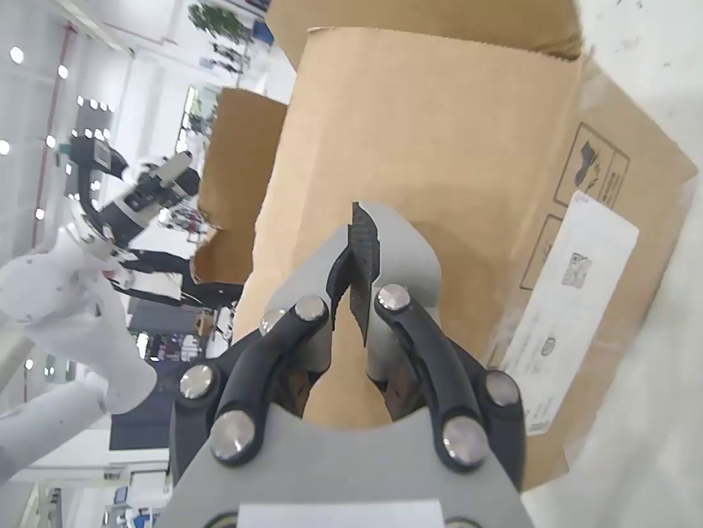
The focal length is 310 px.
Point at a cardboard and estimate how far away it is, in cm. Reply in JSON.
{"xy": [249, 121], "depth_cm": 33.6}
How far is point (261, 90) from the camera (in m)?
1.92
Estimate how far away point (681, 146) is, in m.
0.19
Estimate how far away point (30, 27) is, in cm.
461.2
